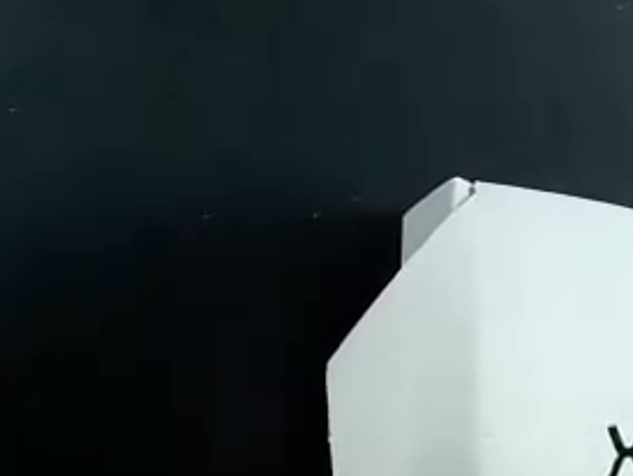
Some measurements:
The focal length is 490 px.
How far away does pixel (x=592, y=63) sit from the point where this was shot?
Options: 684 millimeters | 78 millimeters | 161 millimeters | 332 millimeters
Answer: 161 millimeters
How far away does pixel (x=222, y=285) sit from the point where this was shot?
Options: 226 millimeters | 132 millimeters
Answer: 132 millimeters
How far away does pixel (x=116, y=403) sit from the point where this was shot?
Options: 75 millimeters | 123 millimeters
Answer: 123 millimeters
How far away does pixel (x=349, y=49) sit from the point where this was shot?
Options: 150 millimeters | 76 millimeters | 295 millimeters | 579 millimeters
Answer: 150 millimeters
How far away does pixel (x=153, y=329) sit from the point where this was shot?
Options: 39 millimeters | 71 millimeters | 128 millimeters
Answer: 128 millimeters
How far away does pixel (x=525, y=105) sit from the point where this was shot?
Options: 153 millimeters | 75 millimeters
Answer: 153 millimeters
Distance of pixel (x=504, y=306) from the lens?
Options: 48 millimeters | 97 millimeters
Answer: 97 millimeters
